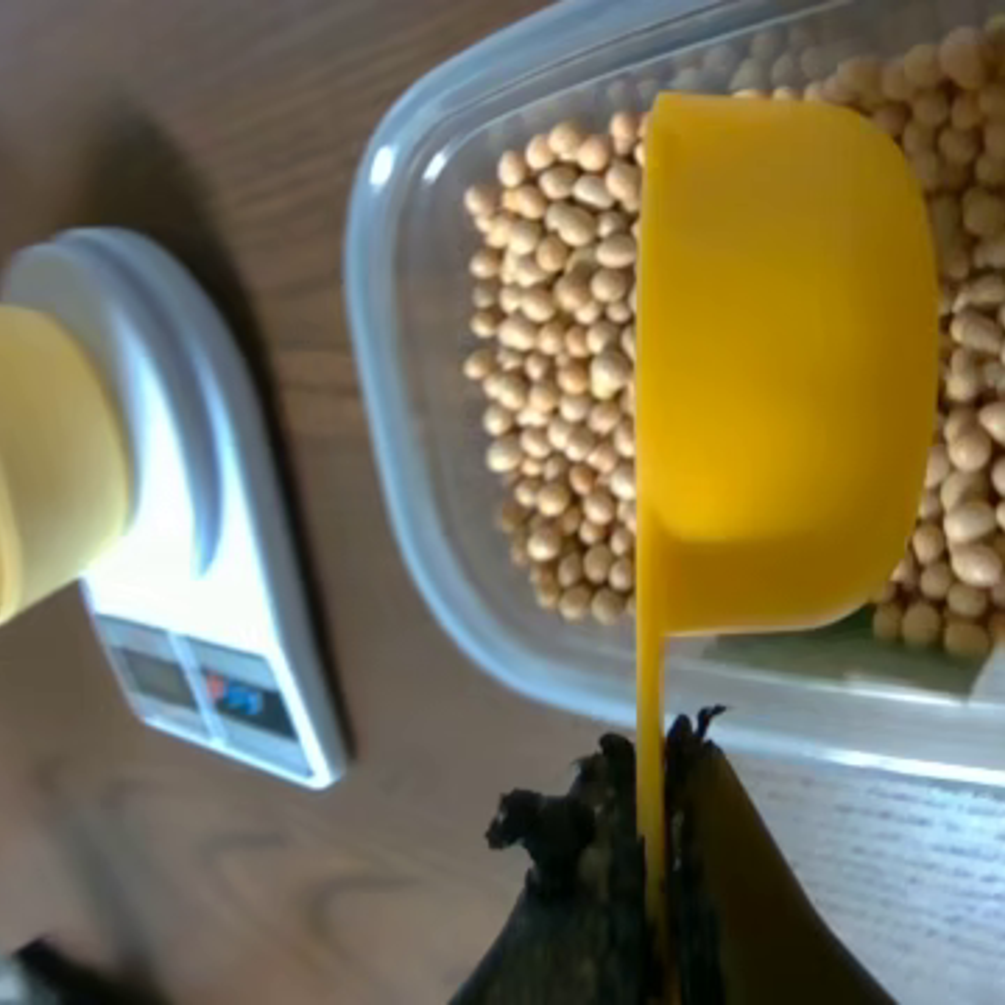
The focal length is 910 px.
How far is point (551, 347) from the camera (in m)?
0.18
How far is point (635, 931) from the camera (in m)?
0.07
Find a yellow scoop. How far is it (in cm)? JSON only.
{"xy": [788, 294], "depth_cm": 9.8}
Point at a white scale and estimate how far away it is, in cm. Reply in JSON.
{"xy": [194, 587], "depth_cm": 34.7}
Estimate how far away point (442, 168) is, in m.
0.17
